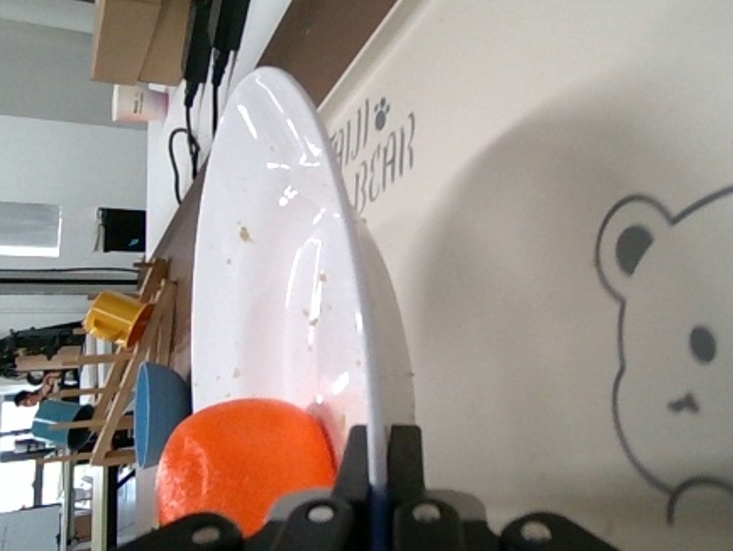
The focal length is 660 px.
In this image, the depth of pixel (236, 434) is roughly 9 inches.
In this image, the depth of pixel (691, 9) is roughly 7 inches.
In this image, the depth of pixel (300, 302) is roughly 11 inches.
In this image, the depth of pixel (298, 394) is roughly 11 inches.
In this image, the depth of pixel (281, 44) is roughly 23 inches.
In this image, the depth of pixel (156, 114) is roughly 48 inches.
